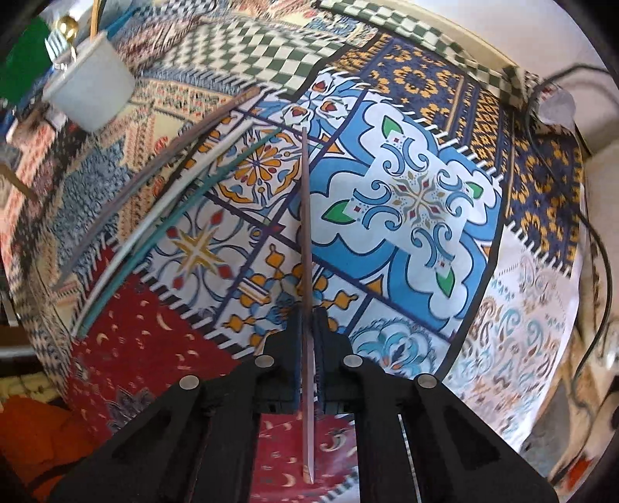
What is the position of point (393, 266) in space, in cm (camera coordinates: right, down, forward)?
(5.1, 0.6, 12.6)

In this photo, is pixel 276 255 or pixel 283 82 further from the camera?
pixel 283 82

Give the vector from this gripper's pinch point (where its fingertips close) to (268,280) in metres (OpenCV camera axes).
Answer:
(-0.020, -0.023, 0.001)

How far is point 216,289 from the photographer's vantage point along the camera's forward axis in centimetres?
13.1

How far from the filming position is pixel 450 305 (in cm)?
12.2

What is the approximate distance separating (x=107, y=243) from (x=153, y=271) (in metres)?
0.057

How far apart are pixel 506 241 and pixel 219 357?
20.9 cm

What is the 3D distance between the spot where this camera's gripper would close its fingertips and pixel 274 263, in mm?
36

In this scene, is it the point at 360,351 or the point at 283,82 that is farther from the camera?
the point at 283,82

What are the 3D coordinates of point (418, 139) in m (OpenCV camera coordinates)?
(0.079, -0.079, 0.135)

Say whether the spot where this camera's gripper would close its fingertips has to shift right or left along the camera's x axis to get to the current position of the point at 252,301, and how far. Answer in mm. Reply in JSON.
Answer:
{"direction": "left", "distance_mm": 29}

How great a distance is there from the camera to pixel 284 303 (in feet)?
0.422

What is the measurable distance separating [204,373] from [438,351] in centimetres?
14.3

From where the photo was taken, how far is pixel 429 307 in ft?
0.400

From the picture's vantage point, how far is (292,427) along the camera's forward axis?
117mm

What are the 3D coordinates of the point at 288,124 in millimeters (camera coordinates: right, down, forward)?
(-9, -89, 144)

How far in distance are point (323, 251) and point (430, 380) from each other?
8.6 centimetres

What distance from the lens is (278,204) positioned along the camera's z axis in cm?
13.5

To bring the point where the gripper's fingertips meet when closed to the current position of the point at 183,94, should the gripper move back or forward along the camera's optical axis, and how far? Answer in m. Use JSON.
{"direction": "forward", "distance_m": 0.027}

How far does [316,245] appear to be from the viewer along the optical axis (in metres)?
0.131

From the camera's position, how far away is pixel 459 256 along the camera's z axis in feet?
0.412

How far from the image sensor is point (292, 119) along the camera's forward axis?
0.145m

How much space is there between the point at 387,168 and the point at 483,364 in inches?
5.77

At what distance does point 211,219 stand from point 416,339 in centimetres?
14.1

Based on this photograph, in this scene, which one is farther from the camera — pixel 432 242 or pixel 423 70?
pixel 423 70
